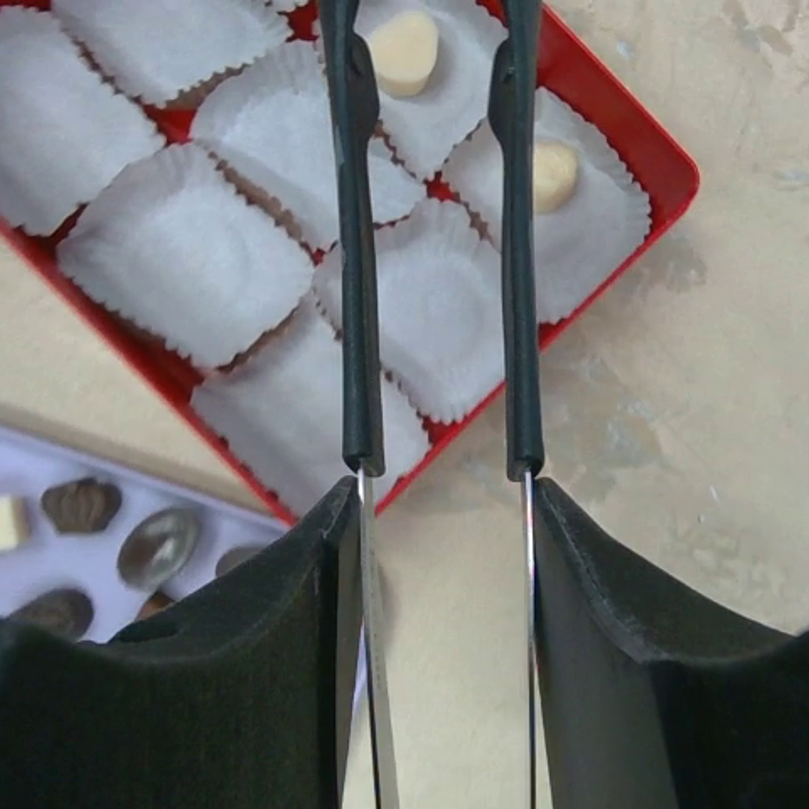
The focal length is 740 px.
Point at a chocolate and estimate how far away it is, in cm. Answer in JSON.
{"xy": [81, 504], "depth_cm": 28.9}
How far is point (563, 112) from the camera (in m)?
0.306
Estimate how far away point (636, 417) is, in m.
0.328
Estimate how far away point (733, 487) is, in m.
0.331
